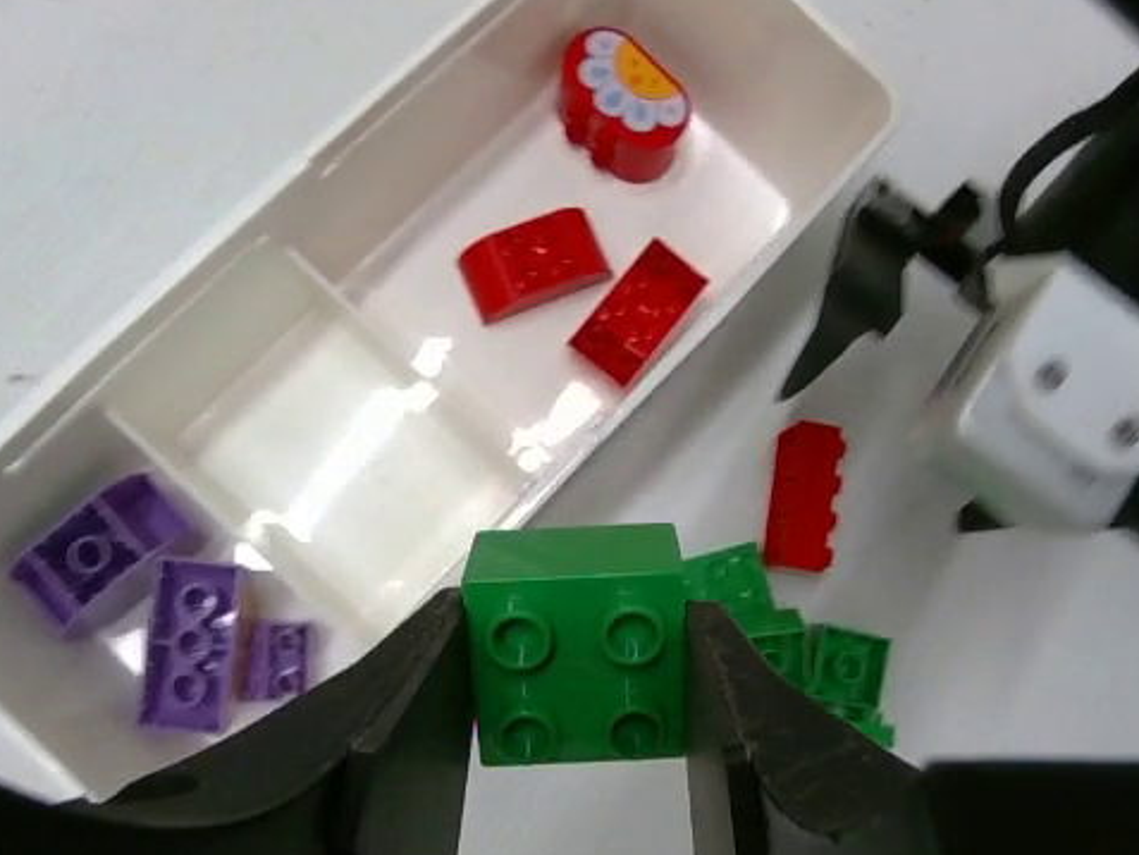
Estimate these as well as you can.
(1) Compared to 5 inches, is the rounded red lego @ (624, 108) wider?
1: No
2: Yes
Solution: 1
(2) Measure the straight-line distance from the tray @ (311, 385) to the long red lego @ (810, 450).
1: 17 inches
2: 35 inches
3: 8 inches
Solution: 3
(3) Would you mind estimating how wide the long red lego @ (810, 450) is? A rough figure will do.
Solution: 1 inch
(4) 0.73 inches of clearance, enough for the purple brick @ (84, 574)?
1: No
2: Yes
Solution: 1
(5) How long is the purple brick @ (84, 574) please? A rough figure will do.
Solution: 2 inches
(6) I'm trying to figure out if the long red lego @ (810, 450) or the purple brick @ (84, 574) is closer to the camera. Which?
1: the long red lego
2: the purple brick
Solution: 2
